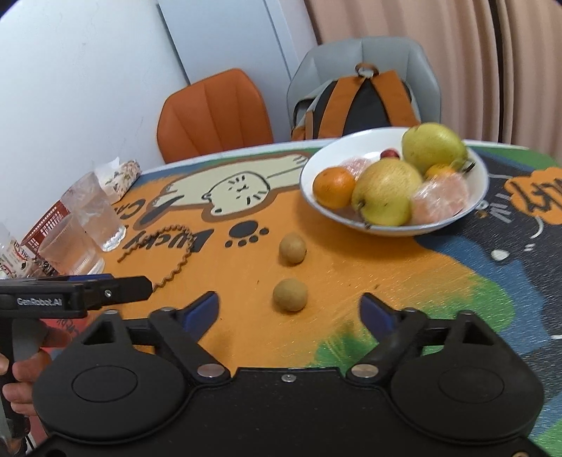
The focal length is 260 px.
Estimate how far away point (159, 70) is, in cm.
88.5
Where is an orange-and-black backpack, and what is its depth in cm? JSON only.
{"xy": [346, 105], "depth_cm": 59.9}
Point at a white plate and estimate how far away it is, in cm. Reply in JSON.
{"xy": [367, 143], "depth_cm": 32.1}
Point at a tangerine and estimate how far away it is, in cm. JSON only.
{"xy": [334, 183], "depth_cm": 22.6}
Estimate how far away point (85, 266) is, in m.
0.302
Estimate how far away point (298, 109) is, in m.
0.711
